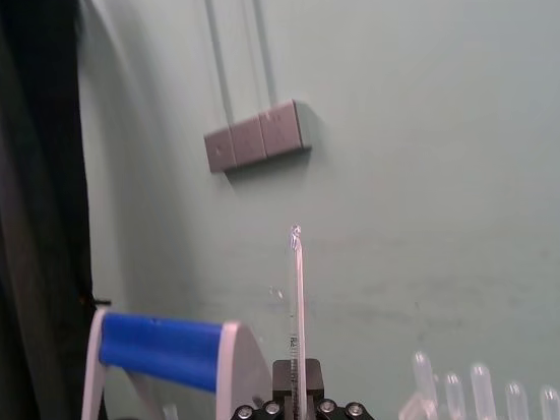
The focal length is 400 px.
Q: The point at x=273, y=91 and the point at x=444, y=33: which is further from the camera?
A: I'd go with the point at x=273, y=91.
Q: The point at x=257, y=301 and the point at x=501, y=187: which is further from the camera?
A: I'd go with the point at x=257, y=301.
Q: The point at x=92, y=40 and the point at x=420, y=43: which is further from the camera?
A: I'd go with the point at x=92, y=40.
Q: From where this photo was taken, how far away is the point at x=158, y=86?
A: The camera is 1056 millimeters from the point at x=158, y=86.
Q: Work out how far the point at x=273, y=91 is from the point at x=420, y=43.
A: I'd say 296 millimeters.
